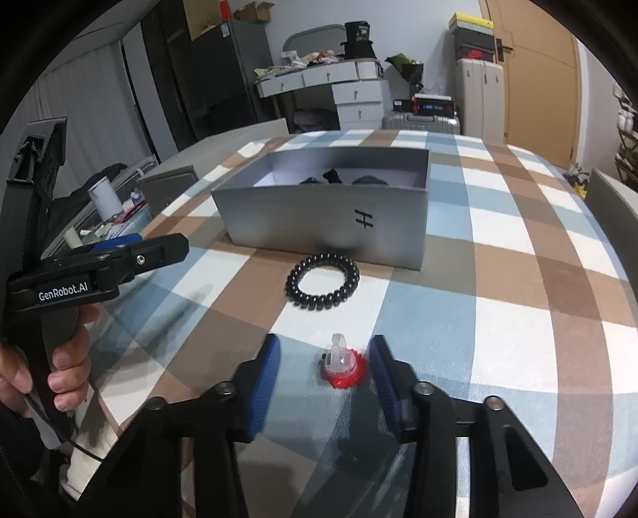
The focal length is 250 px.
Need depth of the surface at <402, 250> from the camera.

Its depth is about 16.4 cm.

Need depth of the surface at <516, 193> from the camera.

Its depth is about 23.0 cm.

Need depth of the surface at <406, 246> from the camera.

Its depth is about 16.1 cm.

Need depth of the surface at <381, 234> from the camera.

Its depth is about 16.2 cm.

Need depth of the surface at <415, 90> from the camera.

Its depth is about 133.4 cm.

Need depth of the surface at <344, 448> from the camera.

Its depth is about 9.8 cm.

